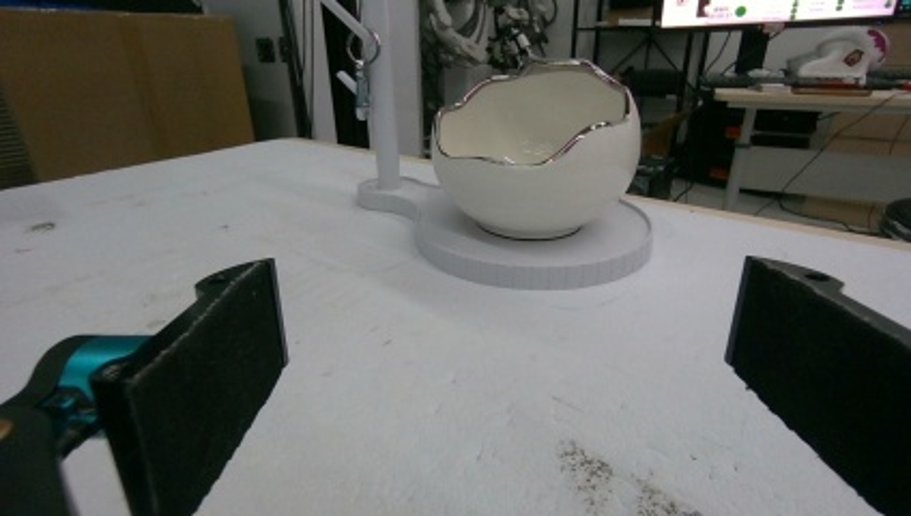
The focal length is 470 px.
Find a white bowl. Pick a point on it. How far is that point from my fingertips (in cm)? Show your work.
Where the fingertips would meet: pixel (491, 284), depth: about 11.2 cm
White bowl: pixel (536, 140), depth: about 35.1 cm
Ahead = object depth - fingertip depth = 35.1 - 11.2 = 23.9 cm
Right of the fingertips: about 5.2 cm
Down from the fingertips: about -9.4 cm
Total distance = sqrt(ahead^2 + right^2 + down^2) = sqrt(23.9^2 + 5.2^2 + (-9.4)^2) = 26.2 cm
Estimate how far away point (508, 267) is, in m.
0.272
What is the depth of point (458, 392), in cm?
19.5
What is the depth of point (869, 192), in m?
1.447
